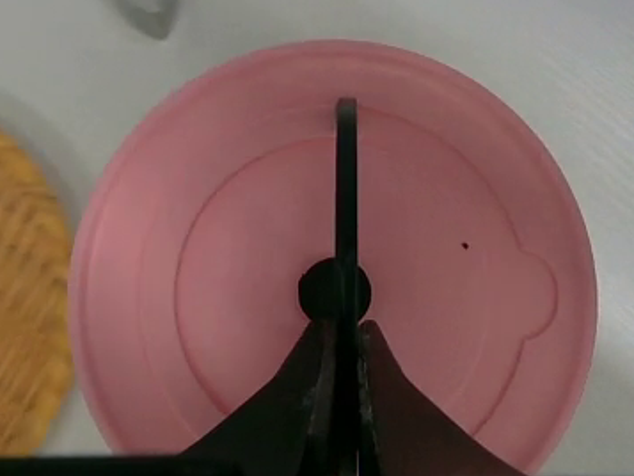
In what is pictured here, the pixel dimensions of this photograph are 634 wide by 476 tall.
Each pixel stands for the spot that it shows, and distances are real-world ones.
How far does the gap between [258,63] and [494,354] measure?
89 millimetres

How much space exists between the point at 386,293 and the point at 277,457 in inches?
3.75

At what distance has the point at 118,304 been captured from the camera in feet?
0.538

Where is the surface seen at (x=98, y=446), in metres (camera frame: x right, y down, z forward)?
(-0.081, 0.077, 0.257)

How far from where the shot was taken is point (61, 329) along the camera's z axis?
0.798 ft

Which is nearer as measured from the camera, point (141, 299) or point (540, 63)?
point (141, 299)

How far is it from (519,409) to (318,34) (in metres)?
0.184

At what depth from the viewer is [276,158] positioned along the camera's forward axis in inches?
6.82

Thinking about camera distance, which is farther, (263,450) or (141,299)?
(141,299)

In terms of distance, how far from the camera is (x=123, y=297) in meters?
0.165

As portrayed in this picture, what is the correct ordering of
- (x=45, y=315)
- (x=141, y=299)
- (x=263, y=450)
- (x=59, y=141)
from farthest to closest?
(x=59, y=141)
(x=45, y=315)
(x=141, y=299)
(x=263, y=450)

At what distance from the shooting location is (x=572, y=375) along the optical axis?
0.159m

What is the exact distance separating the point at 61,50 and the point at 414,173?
18.4cm

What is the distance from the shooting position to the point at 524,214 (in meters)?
0.166

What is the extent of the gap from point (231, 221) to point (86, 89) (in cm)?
14.3

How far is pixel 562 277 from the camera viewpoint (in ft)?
0.535

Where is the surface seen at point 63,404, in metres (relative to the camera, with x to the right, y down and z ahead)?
(-0.094, 0.062, 0.259)

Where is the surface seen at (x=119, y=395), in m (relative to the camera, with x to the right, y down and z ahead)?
(-0.045, 0.036, 0.159)

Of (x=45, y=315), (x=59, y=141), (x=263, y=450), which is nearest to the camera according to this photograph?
(x=263, y=450)

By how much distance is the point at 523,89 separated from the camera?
0.283m

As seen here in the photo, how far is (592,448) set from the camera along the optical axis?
0.256 m

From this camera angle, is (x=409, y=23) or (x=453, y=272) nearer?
(x=453, y=272)
